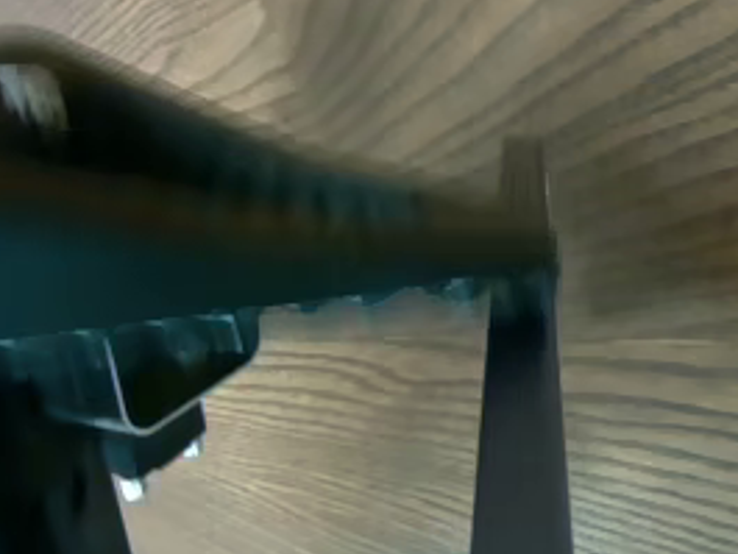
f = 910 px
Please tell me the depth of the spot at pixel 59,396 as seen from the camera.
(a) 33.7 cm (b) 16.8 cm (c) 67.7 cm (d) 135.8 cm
(b)
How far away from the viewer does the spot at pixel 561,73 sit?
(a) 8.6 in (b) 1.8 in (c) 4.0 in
(a)
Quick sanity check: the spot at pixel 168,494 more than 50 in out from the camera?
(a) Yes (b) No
(b)
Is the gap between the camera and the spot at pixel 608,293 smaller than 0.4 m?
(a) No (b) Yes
(b)
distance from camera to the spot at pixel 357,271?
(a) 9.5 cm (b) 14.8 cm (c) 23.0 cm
(a)
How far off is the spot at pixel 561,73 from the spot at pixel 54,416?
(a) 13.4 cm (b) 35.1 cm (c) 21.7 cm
(a)
